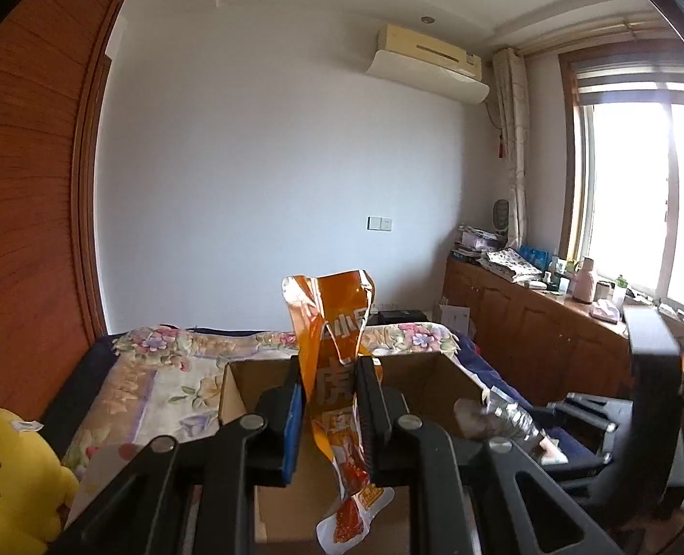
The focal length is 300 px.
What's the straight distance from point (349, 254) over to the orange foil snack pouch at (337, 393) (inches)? 72.5
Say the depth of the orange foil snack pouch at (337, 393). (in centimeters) 11.6
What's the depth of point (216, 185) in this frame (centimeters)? 160.4
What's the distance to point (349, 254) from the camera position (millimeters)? 1946
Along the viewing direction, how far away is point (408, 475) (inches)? 2.5
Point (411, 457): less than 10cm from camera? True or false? true
